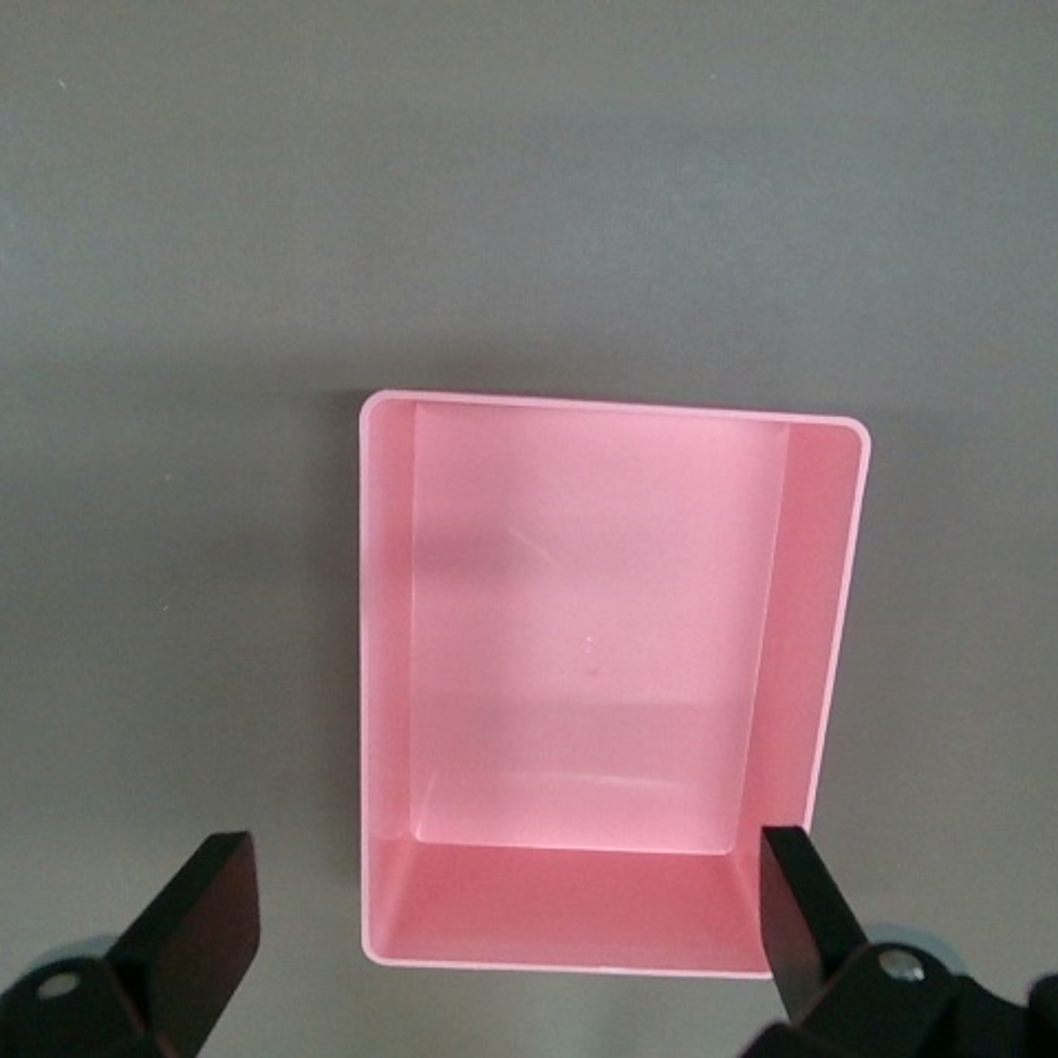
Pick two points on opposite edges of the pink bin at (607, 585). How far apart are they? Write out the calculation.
True size ≈ 32.6 cm
Edges: (594, 971), (617, 403)
Size in the image = √((617 - 594)² + (971 - 403)²) = 568 px
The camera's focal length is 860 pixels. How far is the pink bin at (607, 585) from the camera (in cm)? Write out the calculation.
Depth = focal length · true size / size in the image = 860 · 32.6 / 568 = 49.4 cm
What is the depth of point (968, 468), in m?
0.508
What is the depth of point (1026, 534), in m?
0.519
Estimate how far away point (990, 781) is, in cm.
56.2
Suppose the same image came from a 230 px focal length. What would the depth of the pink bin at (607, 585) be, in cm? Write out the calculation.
Depth = focal length · true size / size in the image = 230 · 32.6 / 568 = 13.2 cm
